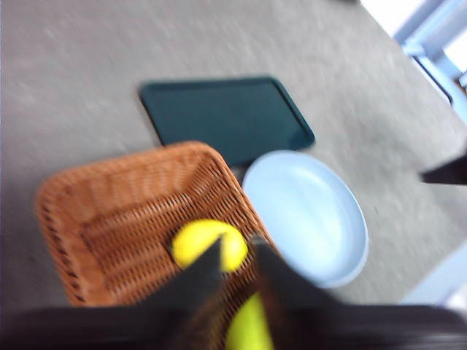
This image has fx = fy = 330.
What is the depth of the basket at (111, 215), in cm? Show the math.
Physical span: about 19.6 cm
Edges: (52, 255), (237, 181)
Span in the image = sqrt((237 - 52)^2 + (255 - 181)^2) = 199 px
Distance = focal length * physical span / span in the image = 330 * 19.6 / 199 = 32.5 cm
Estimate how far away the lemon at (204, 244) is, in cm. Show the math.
Physical span: about 7.7 cm
Edges: (172, 241), (246, 248)
Span in the image = sqrt((246 - 172)^2 + (248 - 241)^2) = 74 px
Distance = focal length * physical span / span in the image = 330 * 7.7 / 74 = 34.3 cm
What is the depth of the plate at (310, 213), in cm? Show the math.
Physical span: about 20.8 cm
Edges: (274, 151), (350, 281)
Span in the image = sqrt((350 - 274)^2 + (281 - 151)^2) = 151 px
Distance = focal length * physical span / span in the image = 330 * 20.8 / 151 = 45.5 cm
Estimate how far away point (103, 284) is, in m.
0.321
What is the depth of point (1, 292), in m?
0.296
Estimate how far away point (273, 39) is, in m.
0.703
